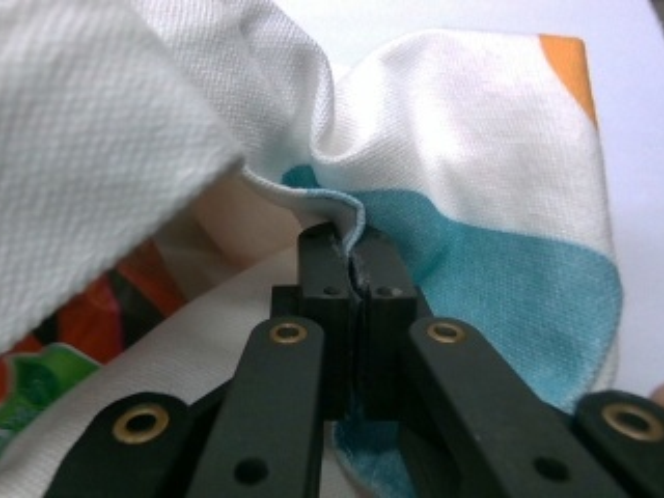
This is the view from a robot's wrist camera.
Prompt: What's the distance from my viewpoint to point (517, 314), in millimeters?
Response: 96 mm.

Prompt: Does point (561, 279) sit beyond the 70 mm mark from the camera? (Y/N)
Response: Y.

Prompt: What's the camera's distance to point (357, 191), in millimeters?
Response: 109 mm.

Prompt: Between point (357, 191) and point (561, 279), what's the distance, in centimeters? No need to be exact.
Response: 5 cm.

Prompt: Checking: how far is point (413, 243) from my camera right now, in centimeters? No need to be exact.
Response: 12 cm.

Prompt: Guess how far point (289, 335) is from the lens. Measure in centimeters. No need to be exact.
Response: 7 cm.

